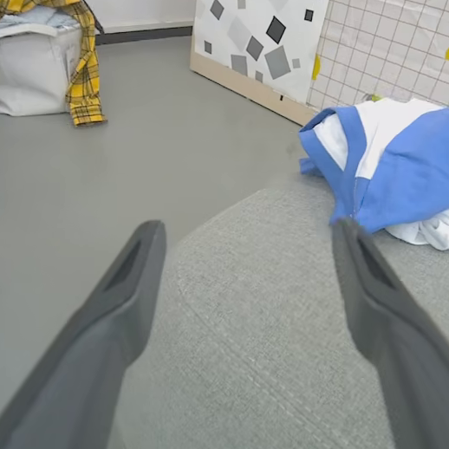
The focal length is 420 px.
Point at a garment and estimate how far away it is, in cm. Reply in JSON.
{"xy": [419, 154], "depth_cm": 32.6}
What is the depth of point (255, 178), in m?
1.096
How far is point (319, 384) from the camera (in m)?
0.260
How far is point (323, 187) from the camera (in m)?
0.428
